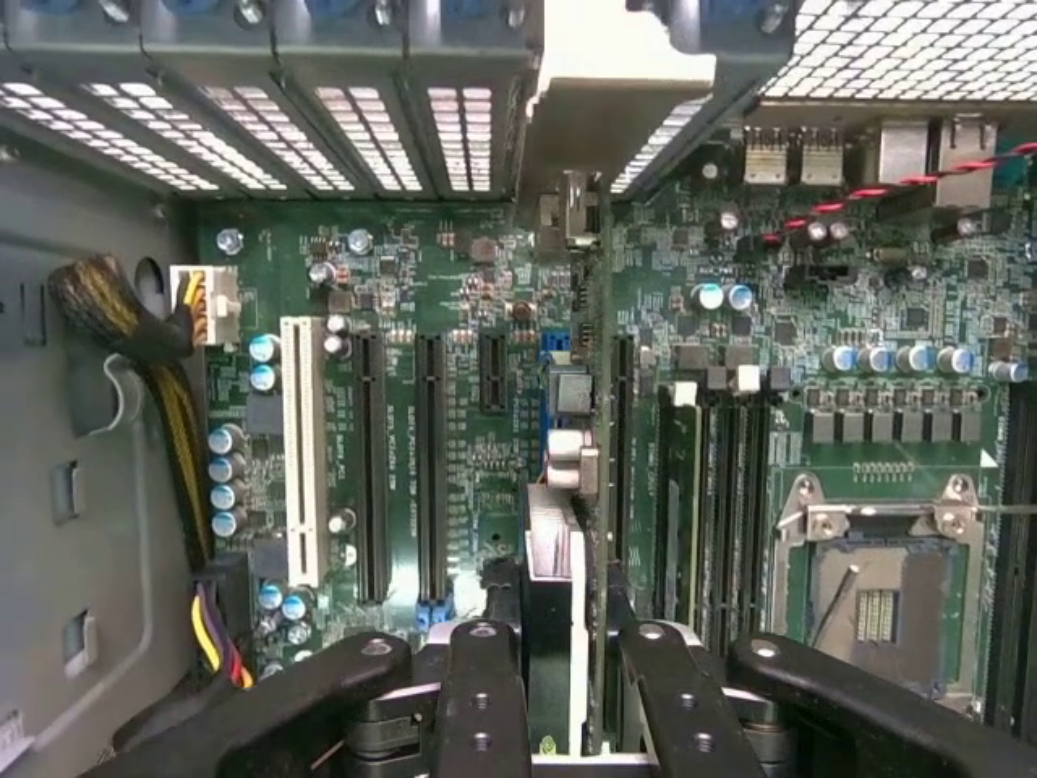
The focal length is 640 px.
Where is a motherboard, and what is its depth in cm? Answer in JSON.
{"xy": [812, 373], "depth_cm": 21.7}
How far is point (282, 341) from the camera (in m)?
0.20
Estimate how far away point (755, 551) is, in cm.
21.9
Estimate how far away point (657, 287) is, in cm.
21.2
